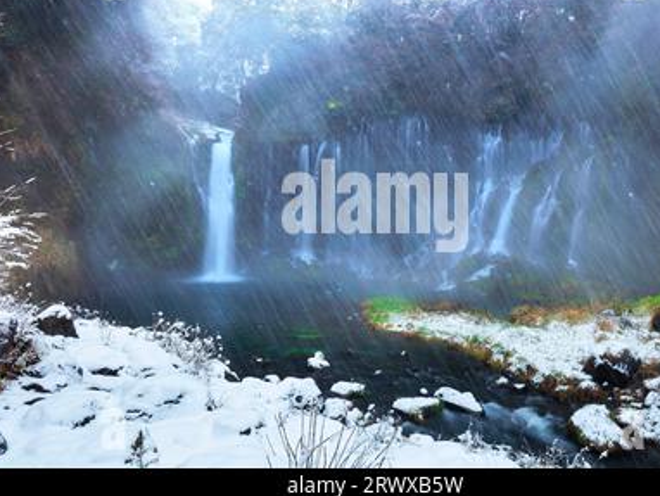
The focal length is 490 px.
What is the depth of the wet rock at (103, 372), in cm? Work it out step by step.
Endpoints: (91, 370), (119, 373)
Actual size ≈ 36.8 cm
Size in pixels = √((119 - 91)² + (373 - 370)²) = 28 px
Distance = focal length × actual size / size in pixels = 490 × 36.8 / 28 = 644.0 cm
